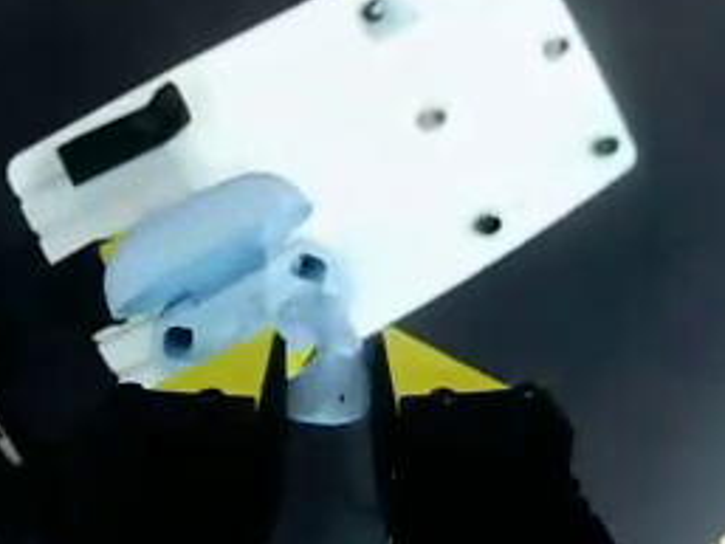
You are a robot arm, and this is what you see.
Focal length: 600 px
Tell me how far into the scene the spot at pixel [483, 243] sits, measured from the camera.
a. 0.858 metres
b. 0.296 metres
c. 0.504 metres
b
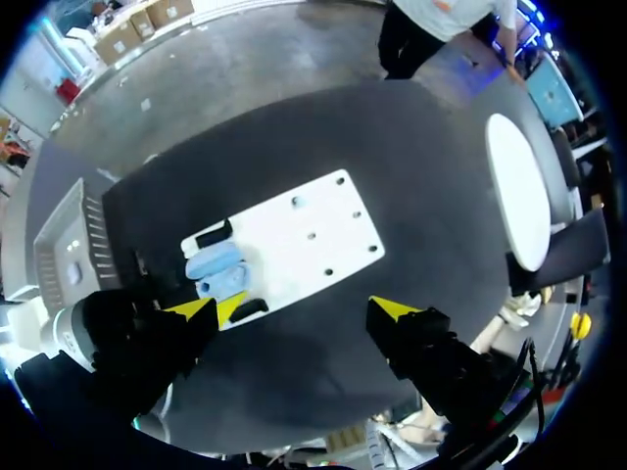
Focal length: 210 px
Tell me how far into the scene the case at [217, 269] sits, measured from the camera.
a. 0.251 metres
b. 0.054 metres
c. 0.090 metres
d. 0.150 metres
d
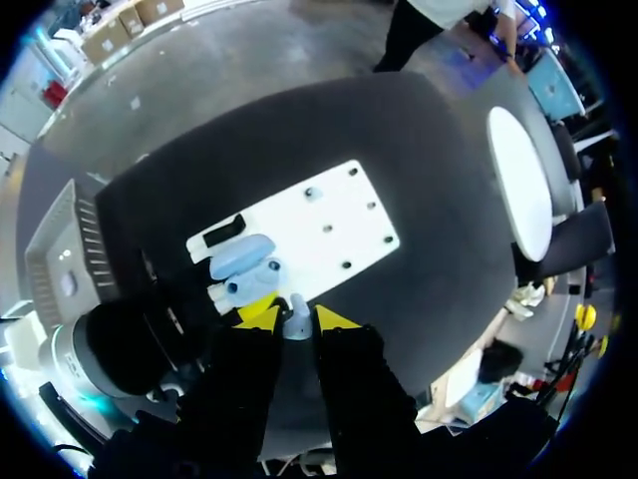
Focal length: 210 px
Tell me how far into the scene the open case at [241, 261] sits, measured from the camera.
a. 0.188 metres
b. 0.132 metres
b
